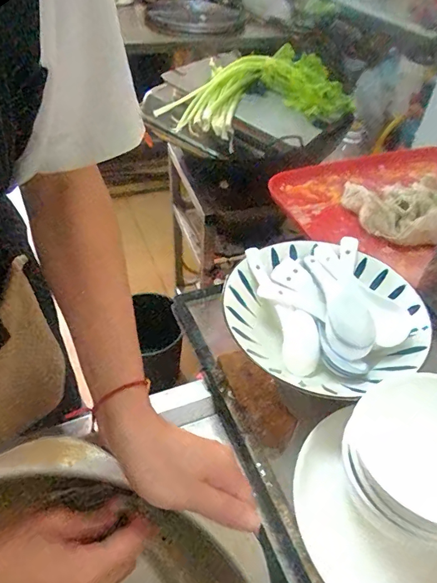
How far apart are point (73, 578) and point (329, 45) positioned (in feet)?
7.931

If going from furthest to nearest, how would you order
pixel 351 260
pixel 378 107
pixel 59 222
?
pixel 378 107
pixel 351 260
pixel 59 222

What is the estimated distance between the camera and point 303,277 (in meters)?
0.461

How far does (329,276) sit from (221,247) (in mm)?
585

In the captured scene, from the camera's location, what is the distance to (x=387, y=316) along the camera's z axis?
41.2cm

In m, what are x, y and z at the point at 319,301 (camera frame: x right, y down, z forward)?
(0.104, 0.011, 0.440)

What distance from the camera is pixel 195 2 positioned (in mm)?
2194

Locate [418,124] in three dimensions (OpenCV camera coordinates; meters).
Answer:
(0.827, -0.689, 1.761)

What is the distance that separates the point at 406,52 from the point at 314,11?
0.724 meters

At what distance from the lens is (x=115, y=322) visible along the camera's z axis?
325 mm

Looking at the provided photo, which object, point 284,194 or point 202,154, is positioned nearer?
point 284,194

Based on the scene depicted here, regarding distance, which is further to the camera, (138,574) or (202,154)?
(202,154)

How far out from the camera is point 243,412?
424 mm

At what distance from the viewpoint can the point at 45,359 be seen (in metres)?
0.512

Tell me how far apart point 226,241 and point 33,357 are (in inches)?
23.79

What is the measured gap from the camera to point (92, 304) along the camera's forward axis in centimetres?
32.4

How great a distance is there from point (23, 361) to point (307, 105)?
2.599 ft

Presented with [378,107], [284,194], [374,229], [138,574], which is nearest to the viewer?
[138,574]

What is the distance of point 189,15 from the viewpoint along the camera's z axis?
2199 mm

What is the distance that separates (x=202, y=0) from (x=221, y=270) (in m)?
1.871

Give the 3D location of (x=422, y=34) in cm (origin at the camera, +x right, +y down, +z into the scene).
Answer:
(70.6, -88.7, 147.6)

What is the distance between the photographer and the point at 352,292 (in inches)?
17.15

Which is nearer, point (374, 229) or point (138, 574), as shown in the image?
point (138, 574)
